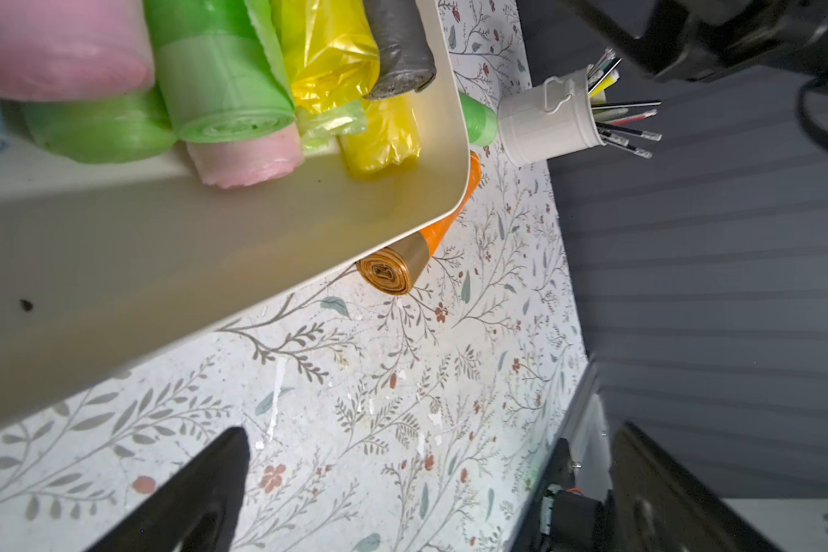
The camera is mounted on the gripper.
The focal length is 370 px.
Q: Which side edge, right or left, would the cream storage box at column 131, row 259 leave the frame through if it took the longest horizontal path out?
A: Right
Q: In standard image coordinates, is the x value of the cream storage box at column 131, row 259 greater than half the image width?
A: No
